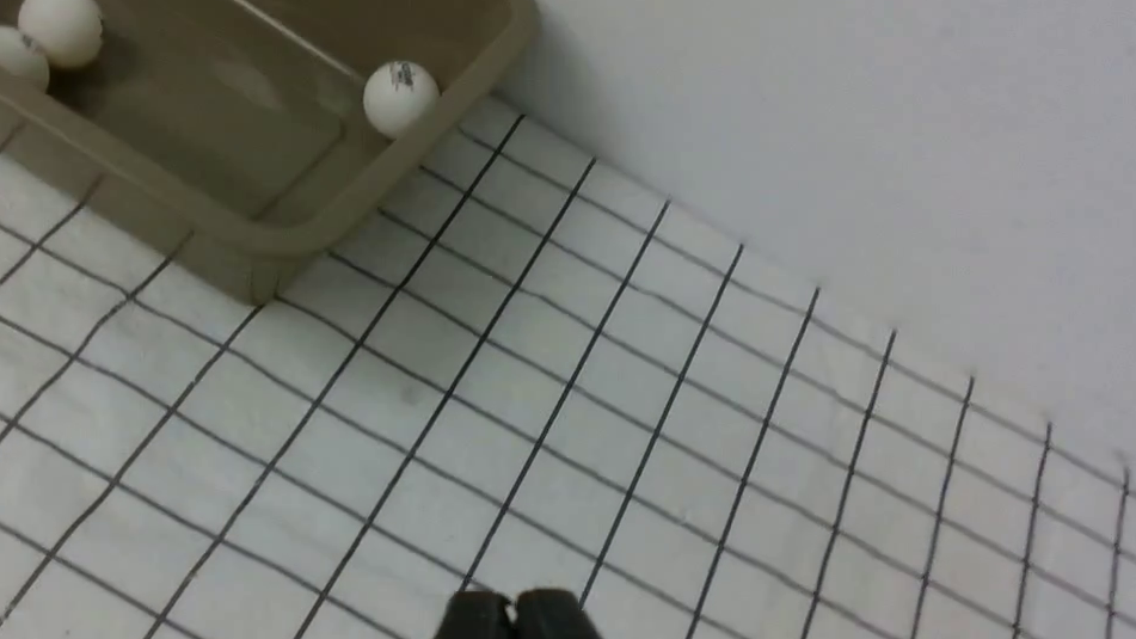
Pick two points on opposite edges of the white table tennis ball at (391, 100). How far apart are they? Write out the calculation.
Real size ≈ 3.9 cm
Endpoints: (370, 122), (424, 68)
Apparent size = √((424 - 370)² + (122 - 68)²) = 76 px
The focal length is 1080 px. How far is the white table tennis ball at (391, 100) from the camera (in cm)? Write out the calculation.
Distance from the camera = focal length · real size / apparent size = 1080 · 3.9 / 76 = 55.4 cm
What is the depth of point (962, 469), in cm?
56.2
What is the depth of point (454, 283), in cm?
53.9
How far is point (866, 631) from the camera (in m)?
0.493
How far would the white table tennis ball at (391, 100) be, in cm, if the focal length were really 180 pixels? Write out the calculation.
Distance from the camera = focal length · real size / apparent size = 180 · 3.9 / 76 = 9.2 cm
